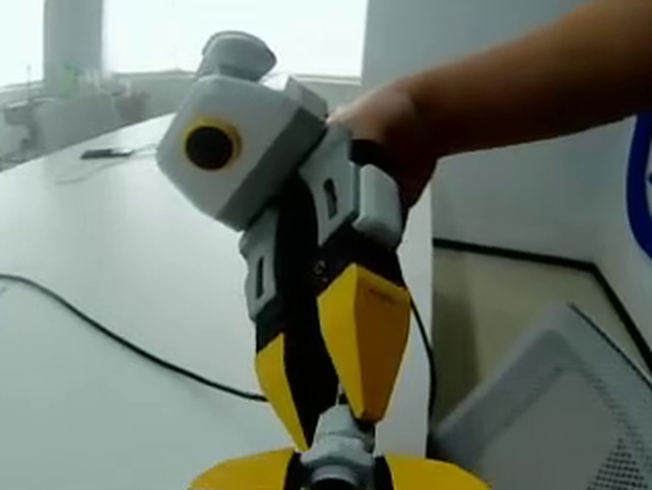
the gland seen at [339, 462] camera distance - 108 mm
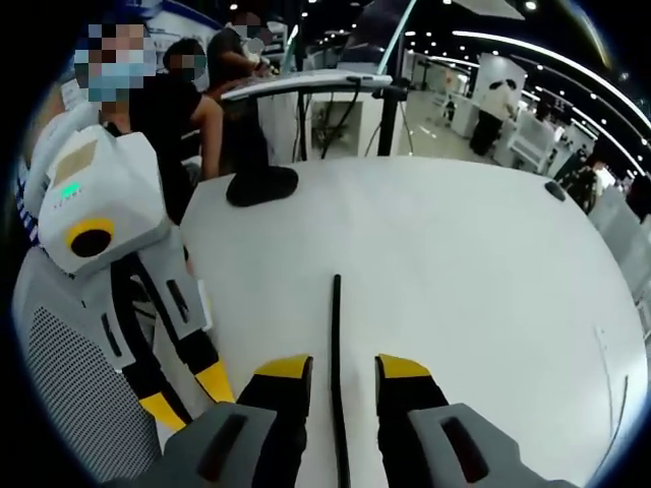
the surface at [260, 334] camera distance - 161 mm
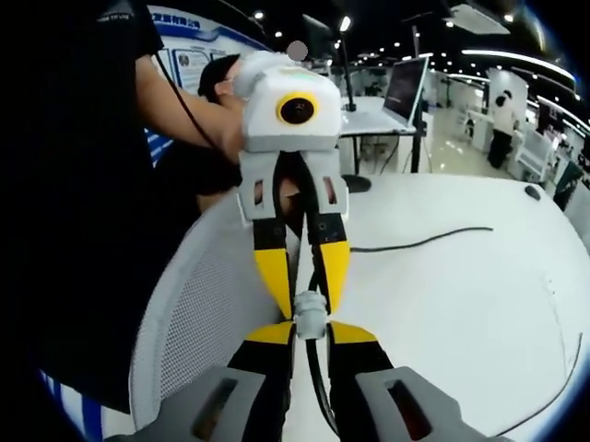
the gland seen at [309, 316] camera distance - 111 mm
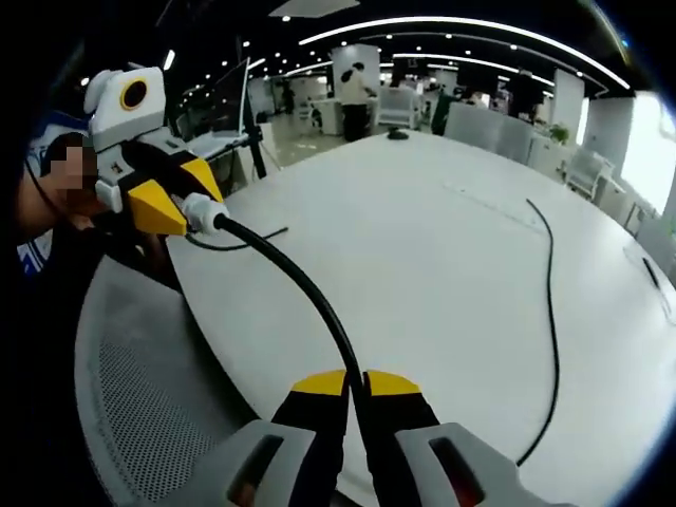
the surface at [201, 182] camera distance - 117 mm
